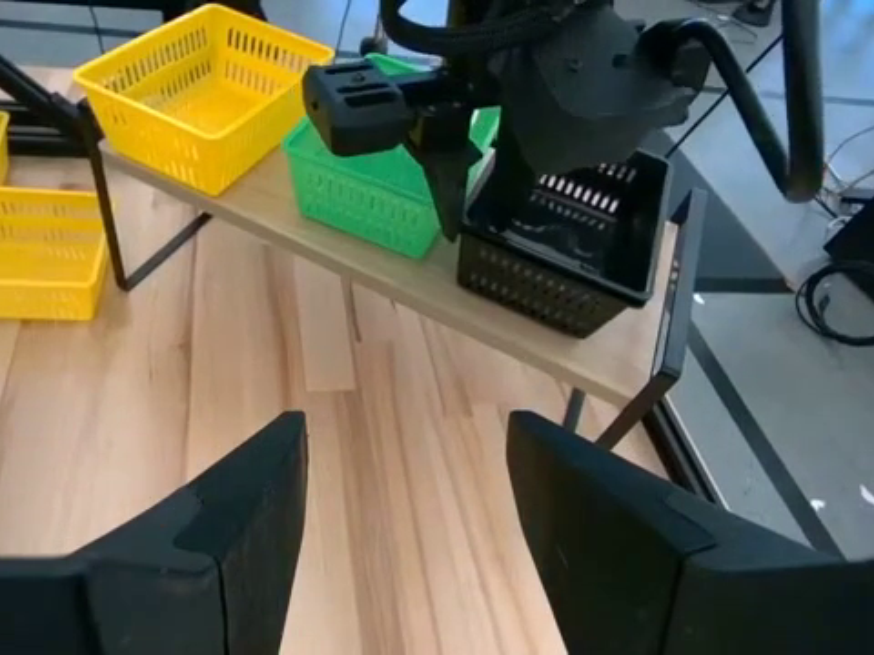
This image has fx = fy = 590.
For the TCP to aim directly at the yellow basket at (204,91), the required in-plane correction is 13.5 cm to the left and 7.1 cm up.
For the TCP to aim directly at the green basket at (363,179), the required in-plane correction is 0.8 cm to the left and 1.9 cm up.
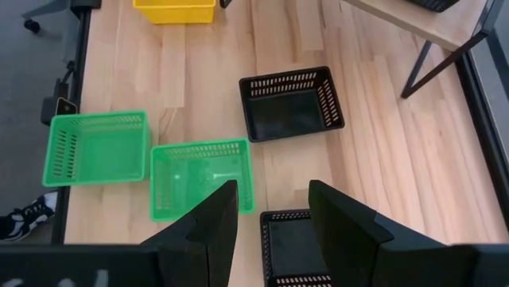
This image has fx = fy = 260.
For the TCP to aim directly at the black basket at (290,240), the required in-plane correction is 5.1 cm to the right and 23.0 cm down.
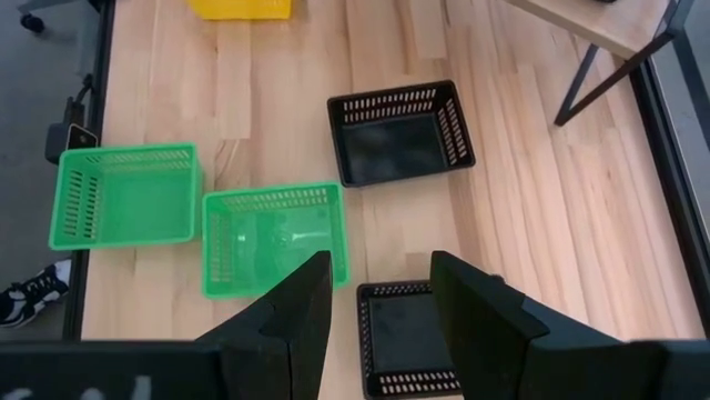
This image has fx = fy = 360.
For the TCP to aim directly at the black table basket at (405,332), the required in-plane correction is 5.1 cm to the right and 22.7 cm down.
